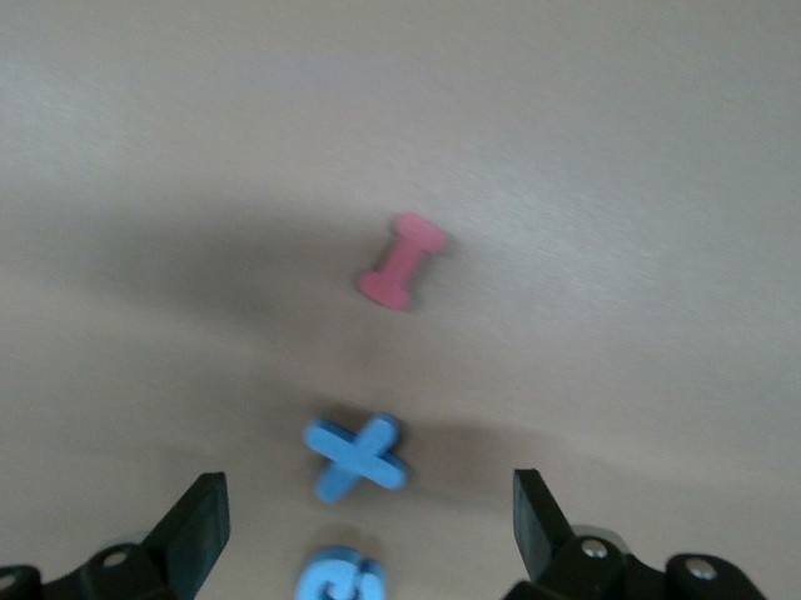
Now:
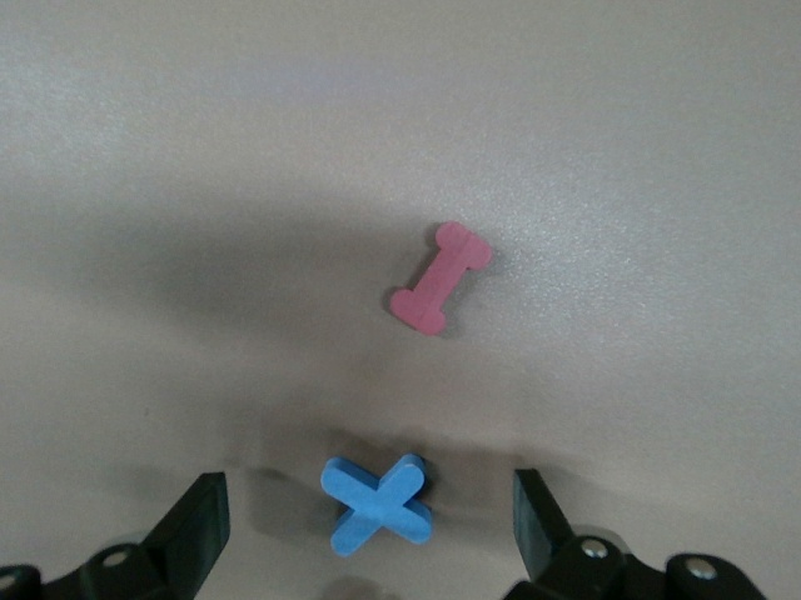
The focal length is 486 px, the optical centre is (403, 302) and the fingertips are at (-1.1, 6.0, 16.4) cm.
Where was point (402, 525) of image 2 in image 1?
[378, 474]
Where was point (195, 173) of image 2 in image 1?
[189, 176]
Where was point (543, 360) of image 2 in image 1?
[497, 330]
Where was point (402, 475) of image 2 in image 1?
[376, 431]
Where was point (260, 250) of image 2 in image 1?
[246, 242]
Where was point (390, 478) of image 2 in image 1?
[365, 433]
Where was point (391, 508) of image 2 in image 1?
[368, 459]
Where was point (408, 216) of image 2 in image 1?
[373, 209]
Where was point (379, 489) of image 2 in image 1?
[357, 443]
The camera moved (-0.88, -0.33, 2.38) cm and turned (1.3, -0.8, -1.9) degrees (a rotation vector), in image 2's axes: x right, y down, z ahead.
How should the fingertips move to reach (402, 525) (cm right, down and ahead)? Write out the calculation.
In image 1: (378, 474)
Lens distortion: small
With the camera's turn undone = (378, 474) rotated by (-1.3, 0.8, 1.9) degrees = (379, 486)
Disparity in y = 486 - 525 = -39 px
Pixels from centre = 486 - 302 = 184 px
Depth = (focal length × move down - pixels from centre × move ahead) / disparity = (486 × (-0.33) - 184 × 2.38) / (-39) = (-160.38 - 437.92) / (-39) = -598.3 / (-39) = 15.3 cm
Right of the camera = (x - centre x) × depth / focal length = (402 - 403) × 15.3 / 486 = 0.0 cm
Down from the camera = (y - centre y) × depth / focal length = (525 - 302) × 15.3 / 486 = 7.0 cm
Offset = (right, down, depth) - fingertips = (0.0, 7.0, 15.3) - (-1.1, 6.0, 16.4) = (1.1, 1.0, -1.1) cm
Between the fingers? maybe
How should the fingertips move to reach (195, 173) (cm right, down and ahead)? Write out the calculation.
In image 1: (189, 176)
Lens distortion: small
With the camera's turn undone = (189, 176) rotated by (-1.3, 0.8, 1.9) degrees = (202, 182)
Disparity in y = 182 - 173 = 9 px, too small to triangulate
Depth by eye ≈ 14.4 cm
Right of the camera = (x - centre x) × depth / focal length = (195 - 403) × 14.4 / 486 = -6.2 cm
Down from the camera = (y - centre y) × depth / focal length = (173 - 302) × 14.4 / 486 = -3.8 cm
Offset = (right, down, depth) - fingertips = (-6.2, -3.8, 14.4) - (-1.1, 6.0, 16.4) = (-5.1, -9.8, -2.0) cm
Between the fingers? no
